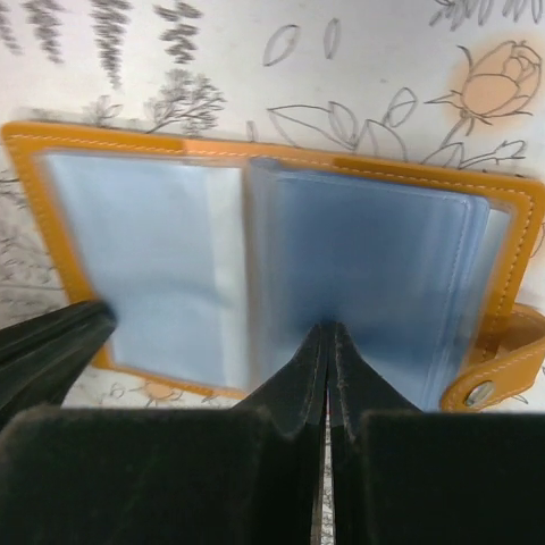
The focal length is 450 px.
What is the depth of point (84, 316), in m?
0.159
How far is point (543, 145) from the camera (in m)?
0.115
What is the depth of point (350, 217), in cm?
13.1
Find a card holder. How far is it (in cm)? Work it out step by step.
Pixel: (220, 246)
Endpoints: (50, 251), (513, 296)
Apparent size = √((513 - 50)² + (296 - 251)²) = 465 px
True size ≈ 16.2 cm
Distance from the camera = focal length × true size / apparent size = 450 × 16.2 / 465 = 15.7 cm
